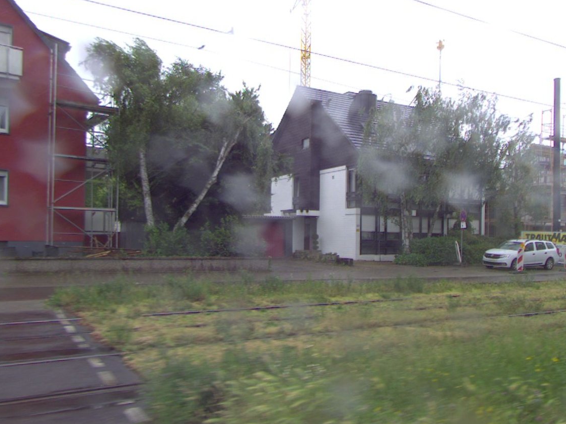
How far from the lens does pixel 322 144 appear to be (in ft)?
112

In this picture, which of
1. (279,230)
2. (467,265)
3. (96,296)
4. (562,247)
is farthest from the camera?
(279,230)

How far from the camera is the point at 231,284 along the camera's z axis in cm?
1138

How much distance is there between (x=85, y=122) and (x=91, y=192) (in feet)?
110

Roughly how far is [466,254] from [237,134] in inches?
595

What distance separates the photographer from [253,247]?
22088mm

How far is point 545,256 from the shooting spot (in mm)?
26520

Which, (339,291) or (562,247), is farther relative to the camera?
(562,247)

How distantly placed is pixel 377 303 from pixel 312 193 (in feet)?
78.0

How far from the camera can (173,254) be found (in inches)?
782

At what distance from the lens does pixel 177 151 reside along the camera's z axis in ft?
81.5

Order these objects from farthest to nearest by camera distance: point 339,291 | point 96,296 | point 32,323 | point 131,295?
point 32,323 > point 339,291 > point 131,295 > point 96,296

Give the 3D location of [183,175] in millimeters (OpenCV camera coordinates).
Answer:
(-4393, -1541, 22009)

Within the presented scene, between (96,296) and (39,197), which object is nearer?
(96,296)

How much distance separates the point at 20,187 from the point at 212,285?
38.8 feet

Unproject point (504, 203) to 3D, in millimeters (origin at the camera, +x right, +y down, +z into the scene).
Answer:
(14160, -475, 32065)

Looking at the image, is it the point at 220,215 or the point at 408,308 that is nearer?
the point at 408,308

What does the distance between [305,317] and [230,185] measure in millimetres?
13732

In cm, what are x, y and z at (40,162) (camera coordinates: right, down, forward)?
(-978, -191, 2012)

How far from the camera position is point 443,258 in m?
27.1

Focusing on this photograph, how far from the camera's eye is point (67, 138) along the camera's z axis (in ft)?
68.1

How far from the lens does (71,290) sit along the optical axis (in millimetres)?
10266

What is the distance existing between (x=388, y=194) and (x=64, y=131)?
17.3 metres
